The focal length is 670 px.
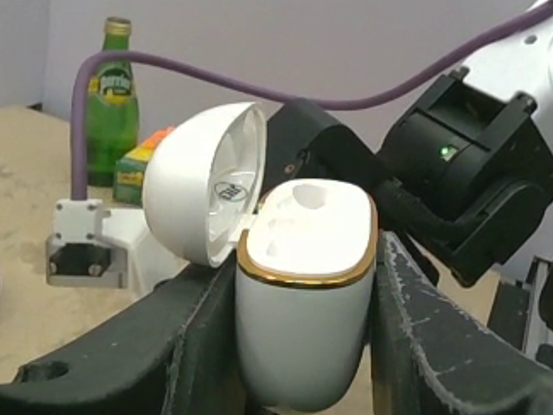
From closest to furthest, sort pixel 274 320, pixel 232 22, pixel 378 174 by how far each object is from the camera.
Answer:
pixel 274 320 < pixel 378 174 < pixel 232 22

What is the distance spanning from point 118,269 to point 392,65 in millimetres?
532

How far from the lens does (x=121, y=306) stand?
1.891ft

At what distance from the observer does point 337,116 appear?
0.813 metres

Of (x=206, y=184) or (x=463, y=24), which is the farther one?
(x=463, y=24)

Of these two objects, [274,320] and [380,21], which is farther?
[380,21]

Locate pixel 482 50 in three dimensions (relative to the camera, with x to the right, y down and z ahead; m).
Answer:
(0.107, -0.082, 0.332)

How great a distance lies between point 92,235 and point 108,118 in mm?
449

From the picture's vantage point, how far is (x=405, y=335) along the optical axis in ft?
0.301

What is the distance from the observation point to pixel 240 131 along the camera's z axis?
0.122m

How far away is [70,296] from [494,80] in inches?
15.90

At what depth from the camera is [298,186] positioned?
0.432 feet

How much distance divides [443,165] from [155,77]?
2.204ft

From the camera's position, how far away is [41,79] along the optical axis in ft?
3.269

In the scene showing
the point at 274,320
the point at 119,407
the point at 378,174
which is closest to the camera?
the point at 119,407

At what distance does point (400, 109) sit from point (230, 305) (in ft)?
2.251

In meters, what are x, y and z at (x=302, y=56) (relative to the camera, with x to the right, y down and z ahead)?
(0.032, -0.187, 0.811)

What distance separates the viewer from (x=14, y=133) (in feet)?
2.846

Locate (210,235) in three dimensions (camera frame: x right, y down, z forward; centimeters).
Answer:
(-1.1, 0.4, 11.1)

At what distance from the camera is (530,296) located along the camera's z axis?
713 mm

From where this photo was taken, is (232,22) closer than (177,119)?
Yes

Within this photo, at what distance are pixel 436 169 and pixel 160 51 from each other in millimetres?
664

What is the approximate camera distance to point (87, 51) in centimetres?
95.5
